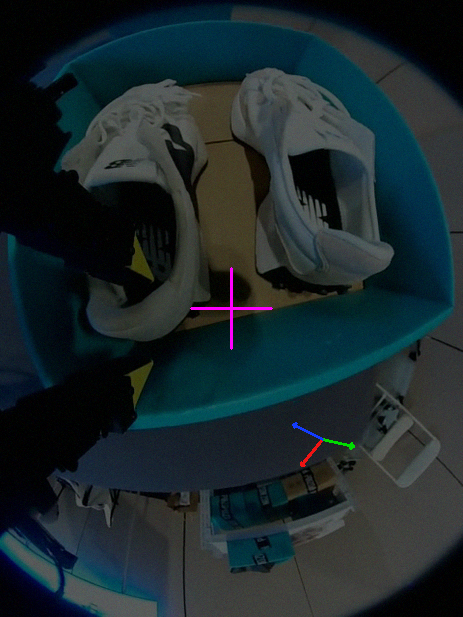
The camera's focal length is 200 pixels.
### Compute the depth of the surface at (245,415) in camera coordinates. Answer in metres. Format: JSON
{"estimate_m": 0.251}

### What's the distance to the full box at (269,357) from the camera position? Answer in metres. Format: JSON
{"estimate_m": 0.114}

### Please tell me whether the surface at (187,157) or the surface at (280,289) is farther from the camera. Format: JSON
{"estimate": "surface at (280,289)"}

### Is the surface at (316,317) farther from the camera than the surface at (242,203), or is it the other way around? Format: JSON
{"estimate": "surface at (242,203)"}

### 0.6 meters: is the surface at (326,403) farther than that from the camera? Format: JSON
{"estimate": false}

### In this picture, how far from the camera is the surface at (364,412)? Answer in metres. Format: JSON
{"estimate_m": 0.278}

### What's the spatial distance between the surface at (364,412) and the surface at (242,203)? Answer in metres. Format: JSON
{"estimate_m": 0.380}

